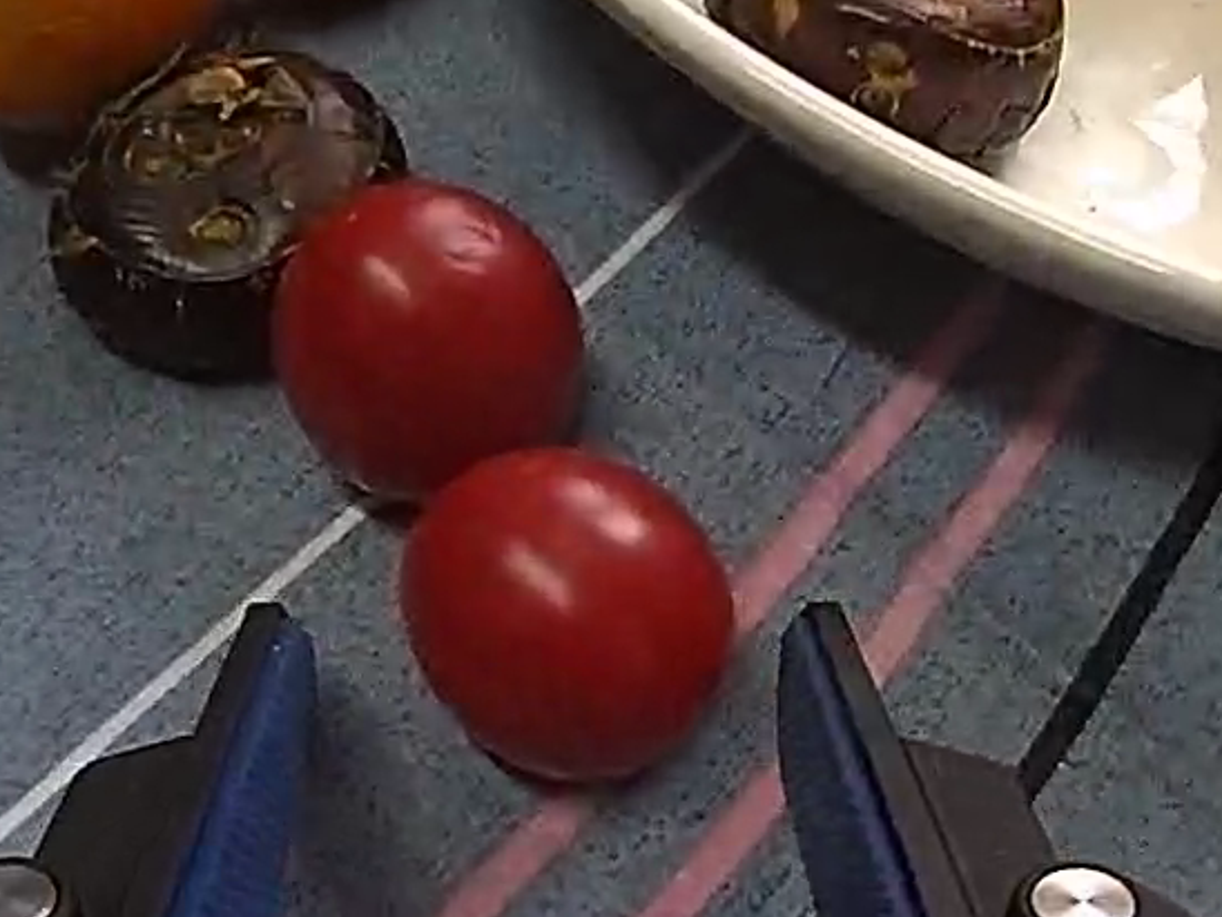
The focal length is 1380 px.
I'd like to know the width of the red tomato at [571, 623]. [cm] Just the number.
2.7
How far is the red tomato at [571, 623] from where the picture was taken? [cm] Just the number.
11.2
